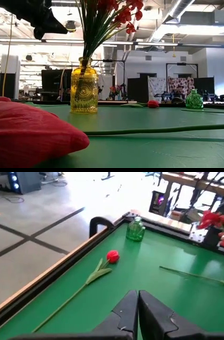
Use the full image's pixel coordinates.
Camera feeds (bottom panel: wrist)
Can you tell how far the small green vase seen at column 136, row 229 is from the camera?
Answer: I'd estimate 24.4 in.
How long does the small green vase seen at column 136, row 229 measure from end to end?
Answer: 3.6 in.
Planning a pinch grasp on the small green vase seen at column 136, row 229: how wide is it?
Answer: That'd be about 2.5 in.
